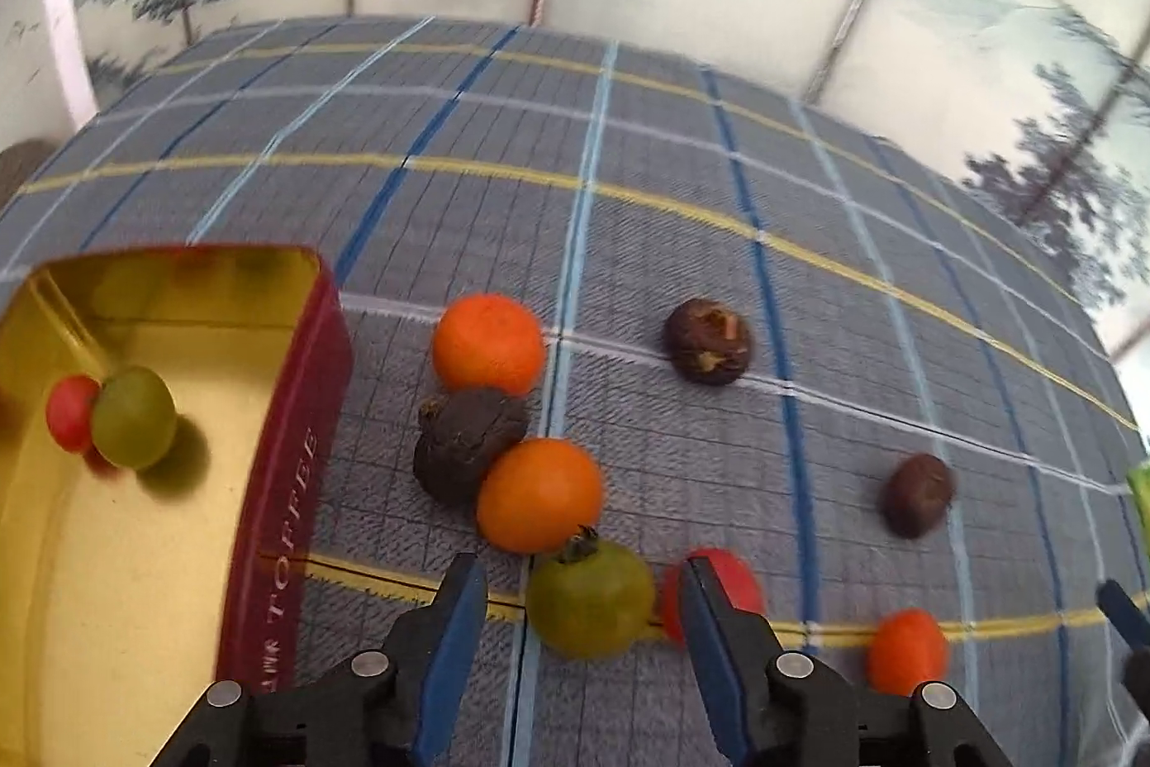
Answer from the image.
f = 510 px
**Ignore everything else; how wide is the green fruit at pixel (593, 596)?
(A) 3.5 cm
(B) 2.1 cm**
(A)

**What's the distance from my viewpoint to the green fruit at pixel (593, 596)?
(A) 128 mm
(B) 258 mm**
(A)

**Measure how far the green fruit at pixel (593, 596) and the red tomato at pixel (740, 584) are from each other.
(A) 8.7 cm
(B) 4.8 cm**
(B)

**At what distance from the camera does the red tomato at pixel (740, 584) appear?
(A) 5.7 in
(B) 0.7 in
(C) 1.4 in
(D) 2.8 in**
(A)

